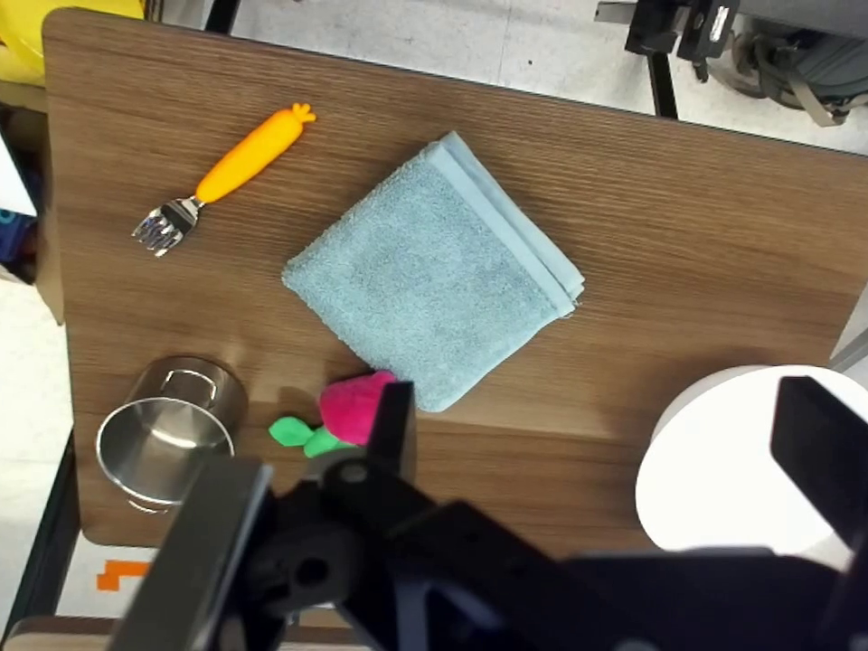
From the image, the width of the folded blue towel @ (434,271) is estimated at 17 cm.
Seen from the camera, the desk @ (719,235) lies at a depth of 52 cm.
Between the folded blue towel @ (434,271) and the bowl @ (709,478), the greater distance from the camera belongs to the bowl.
